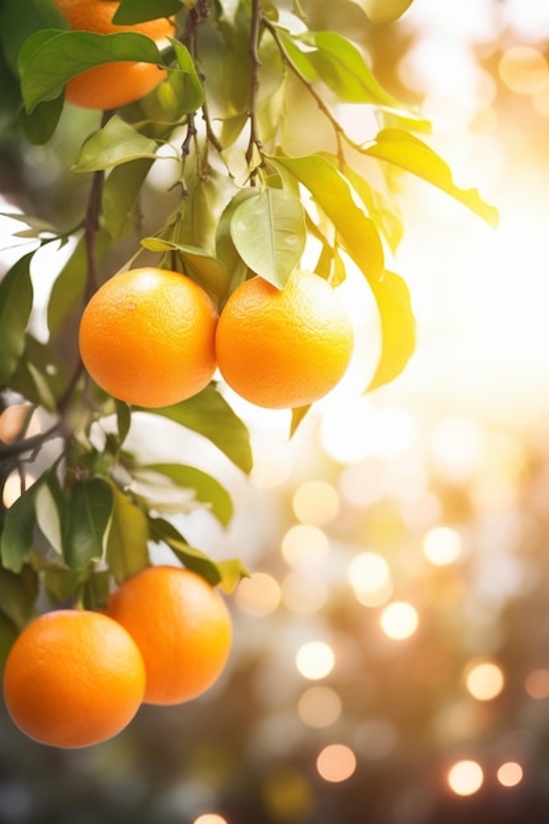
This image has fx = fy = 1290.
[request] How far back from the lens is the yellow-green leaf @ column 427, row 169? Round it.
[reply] 27 inches
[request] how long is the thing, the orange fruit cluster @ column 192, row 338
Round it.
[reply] 5 inches
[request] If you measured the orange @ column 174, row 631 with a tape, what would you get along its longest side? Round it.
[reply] 3 inches
